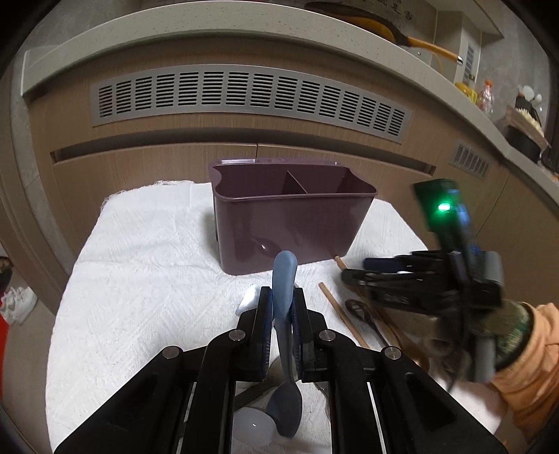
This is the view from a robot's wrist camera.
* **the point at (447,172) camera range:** 43.6 cm
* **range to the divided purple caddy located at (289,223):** 21.7 cm
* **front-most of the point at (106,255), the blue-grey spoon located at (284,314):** the blue-grey spoon located at (284,314)
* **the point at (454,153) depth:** 39.6 cm
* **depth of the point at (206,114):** 28.0 cm
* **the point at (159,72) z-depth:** 21.1 cm
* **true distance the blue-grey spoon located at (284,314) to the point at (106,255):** 26.3 cm
